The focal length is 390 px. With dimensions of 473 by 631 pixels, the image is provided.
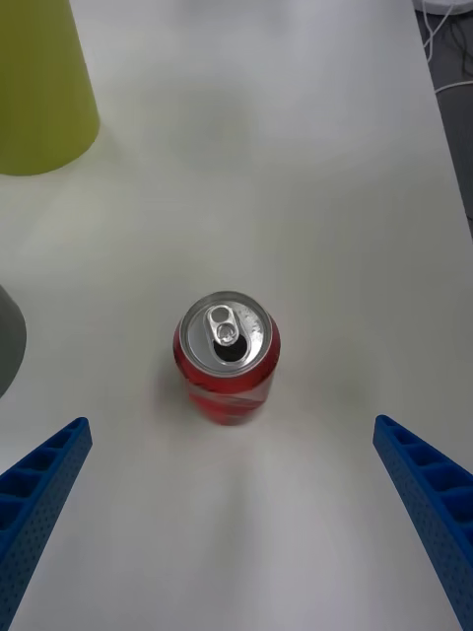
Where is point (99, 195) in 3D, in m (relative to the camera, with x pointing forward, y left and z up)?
(0.440, 0.155, 0.139)

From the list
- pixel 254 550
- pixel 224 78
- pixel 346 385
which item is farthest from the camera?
pixel 224 78

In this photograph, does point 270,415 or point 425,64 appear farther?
point 425,64

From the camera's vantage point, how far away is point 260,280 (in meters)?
0.39

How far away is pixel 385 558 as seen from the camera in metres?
0.28

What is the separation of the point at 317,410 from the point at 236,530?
4.52 inches

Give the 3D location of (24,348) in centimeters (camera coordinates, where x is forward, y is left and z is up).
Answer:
(35.5, 19.5, -2.9)

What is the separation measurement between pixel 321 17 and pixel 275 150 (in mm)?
311

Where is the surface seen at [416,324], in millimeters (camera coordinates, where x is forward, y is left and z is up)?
(368, -173, -7)

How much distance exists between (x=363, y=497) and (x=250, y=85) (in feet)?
1.70

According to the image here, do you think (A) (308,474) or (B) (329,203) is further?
(B) (329,203)

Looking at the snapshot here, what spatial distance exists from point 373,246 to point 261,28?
427 mm

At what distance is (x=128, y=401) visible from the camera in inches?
13.22

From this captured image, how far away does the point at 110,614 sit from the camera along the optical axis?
270 millimetres

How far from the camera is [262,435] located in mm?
323

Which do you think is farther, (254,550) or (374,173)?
(374,173)

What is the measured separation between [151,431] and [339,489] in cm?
16.0

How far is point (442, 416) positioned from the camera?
0.33 metres

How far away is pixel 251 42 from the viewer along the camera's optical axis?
57.4 centimetres

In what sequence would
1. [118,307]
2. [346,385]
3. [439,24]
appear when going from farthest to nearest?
[439,24] > [118,307] > [346,385]

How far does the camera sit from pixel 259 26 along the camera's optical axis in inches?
23.36

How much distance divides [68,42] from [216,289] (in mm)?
288

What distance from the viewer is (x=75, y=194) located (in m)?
0.44
